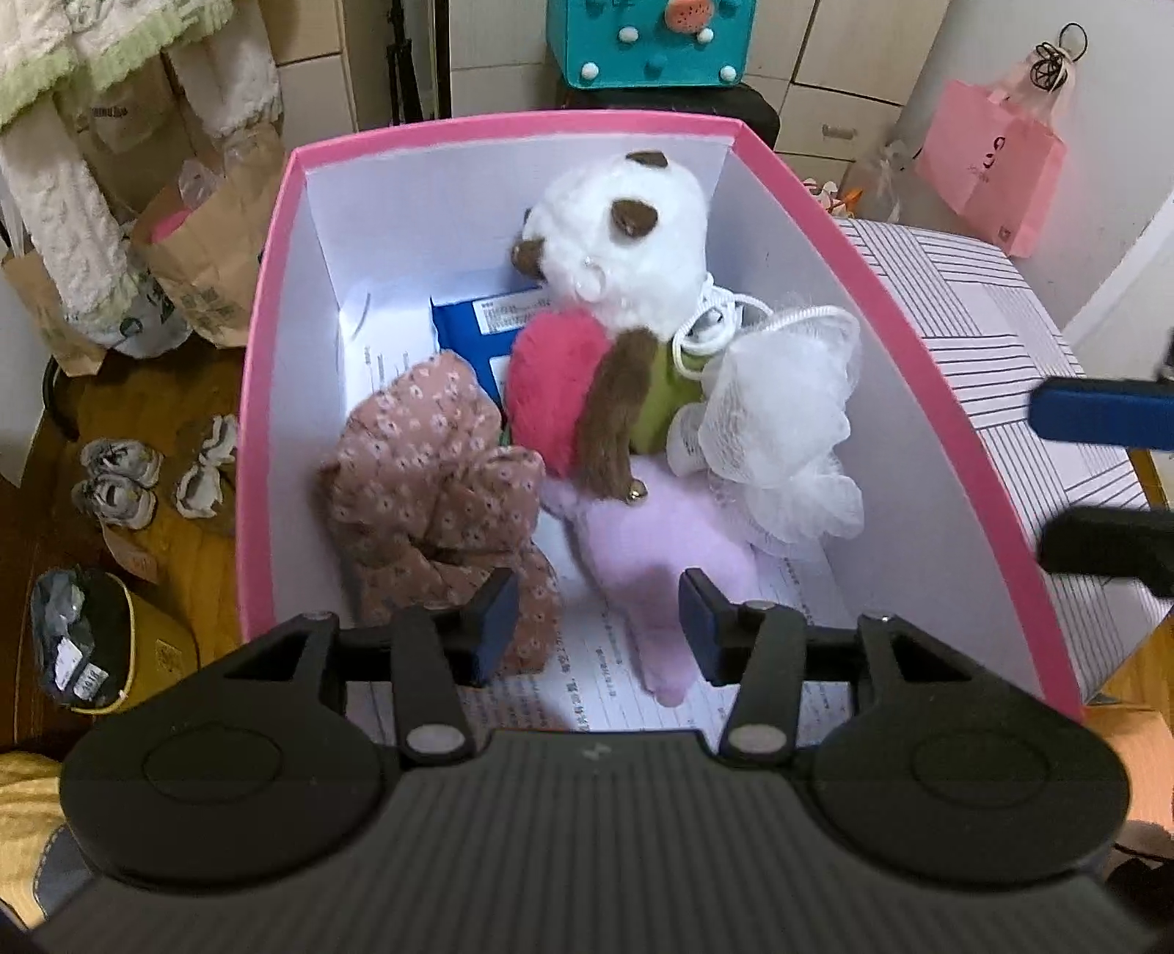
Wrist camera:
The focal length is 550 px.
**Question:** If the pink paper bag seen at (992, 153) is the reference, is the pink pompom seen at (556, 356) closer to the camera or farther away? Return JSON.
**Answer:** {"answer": "closer"}

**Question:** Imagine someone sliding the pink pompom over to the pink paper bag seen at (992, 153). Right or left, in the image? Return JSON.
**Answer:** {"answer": "right"}

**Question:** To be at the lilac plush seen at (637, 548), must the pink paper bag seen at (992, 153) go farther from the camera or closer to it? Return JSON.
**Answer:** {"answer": "closer"}

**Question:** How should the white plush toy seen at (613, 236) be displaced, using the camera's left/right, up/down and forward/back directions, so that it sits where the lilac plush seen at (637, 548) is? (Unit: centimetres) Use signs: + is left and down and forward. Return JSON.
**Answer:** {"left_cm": -0.9, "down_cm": 10.8, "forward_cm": 1.4}

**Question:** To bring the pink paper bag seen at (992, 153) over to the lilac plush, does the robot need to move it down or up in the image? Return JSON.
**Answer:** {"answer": "down"}

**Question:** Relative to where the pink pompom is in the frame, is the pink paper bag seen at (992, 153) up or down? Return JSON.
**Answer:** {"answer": "up"}

